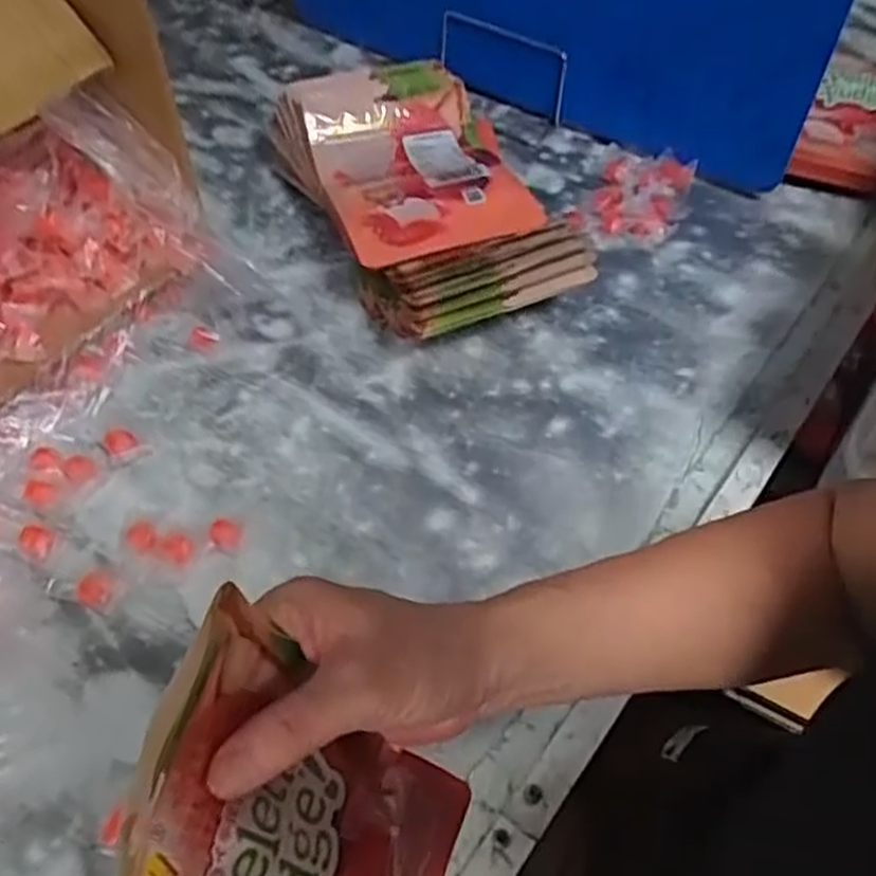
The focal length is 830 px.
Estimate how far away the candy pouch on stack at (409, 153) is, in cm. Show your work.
Edge pixels: (278, 97), (545, 223)
Real size: about 26.0 cm
Apparent size = sqrt((545 - 278)^2 + (223 - 97)^2) = 295 px
Distance = focal length * real size / apparent size = 830 * 26.0 / 295 = 73.2 cm
